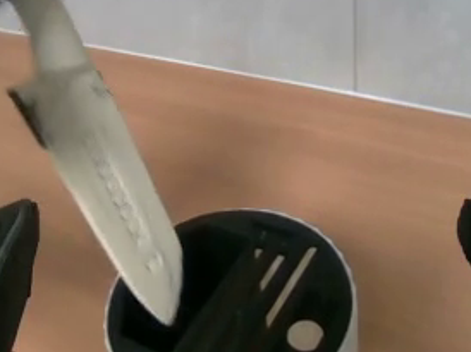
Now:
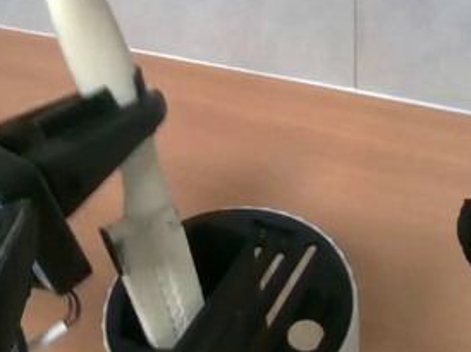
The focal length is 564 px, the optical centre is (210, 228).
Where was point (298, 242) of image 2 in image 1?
[298, 244]
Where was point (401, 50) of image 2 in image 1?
[401, 53]
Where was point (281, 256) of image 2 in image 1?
[281, 258]
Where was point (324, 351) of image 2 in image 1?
[323, 351]
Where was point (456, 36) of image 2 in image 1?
[456, 40]
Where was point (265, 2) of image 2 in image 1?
[266, 5]
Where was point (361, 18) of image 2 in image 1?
[362, 20]
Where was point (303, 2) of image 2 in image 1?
[304, 5]
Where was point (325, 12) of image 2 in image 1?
[326, 15]
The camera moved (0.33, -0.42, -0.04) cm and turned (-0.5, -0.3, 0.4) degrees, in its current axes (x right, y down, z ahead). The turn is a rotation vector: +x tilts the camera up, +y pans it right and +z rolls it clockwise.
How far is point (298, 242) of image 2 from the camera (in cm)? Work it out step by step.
In image 1: (298, 244)
Lens distortion: small
Corrected for the turn = (298, 244) rotated by (0.5, 0.3, -0.4) degrees = (301, 238)
Parallax in y = 238 - 242 = -4 px, too small to triangulate
Estimated depth: about 34.8 cm
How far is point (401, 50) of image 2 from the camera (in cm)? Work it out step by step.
In image 1: (401, 53)
Lens distortion: small
Corrected for the turn = (401, 53) rotated by (0.5, 0.3, -0.4) degrees = (404, 46)
Parallax in y = 46 - 50 = -4 px, too small to triangulate
Estimated depth: about 71.1 cm
